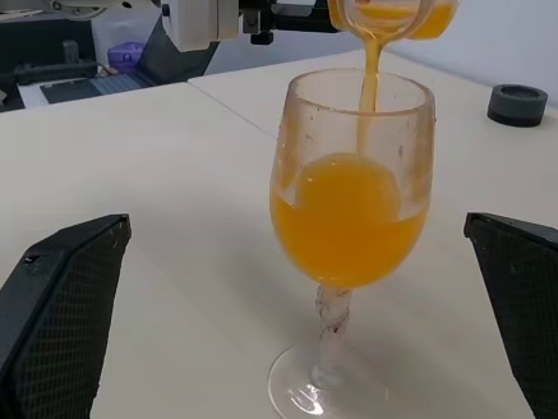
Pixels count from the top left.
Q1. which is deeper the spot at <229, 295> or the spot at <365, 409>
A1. the spot at <229, 295>

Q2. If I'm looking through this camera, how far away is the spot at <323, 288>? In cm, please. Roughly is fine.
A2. about 24 cm

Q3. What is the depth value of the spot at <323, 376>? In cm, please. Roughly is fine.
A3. about 29 cm

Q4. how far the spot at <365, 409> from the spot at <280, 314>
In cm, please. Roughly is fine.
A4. about 8 cm

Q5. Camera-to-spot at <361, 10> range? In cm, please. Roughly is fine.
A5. about 20 cm

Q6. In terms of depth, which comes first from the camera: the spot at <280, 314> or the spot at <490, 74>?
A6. the spot at <280, 314>

